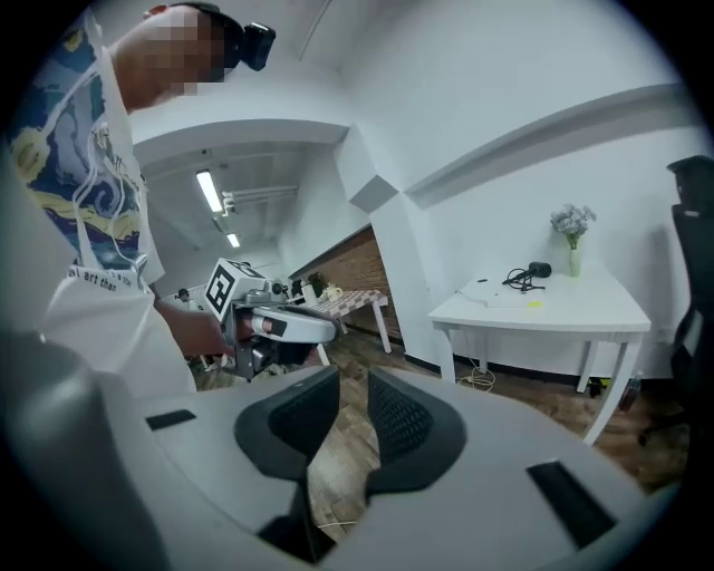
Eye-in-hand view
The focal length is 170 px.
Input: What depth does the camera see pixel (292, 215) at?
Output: Roughly 338 cm.
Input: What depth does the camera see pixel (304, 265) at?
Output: Roughly 373 cm.
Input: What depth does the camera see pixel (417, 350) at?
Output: Roughly 151 cm.
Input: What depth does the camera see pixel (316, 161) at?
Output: Roughly 202 cm.
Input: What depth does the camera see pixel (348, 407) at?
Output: Roughly 128 cm.
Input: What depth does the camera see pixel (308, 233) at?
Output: Roughly 297 cm.
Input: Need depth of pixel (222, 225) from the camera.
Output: Roughly 291 cm.
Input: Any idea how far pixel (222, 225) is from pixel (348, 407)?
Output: Roughly 397 cm.
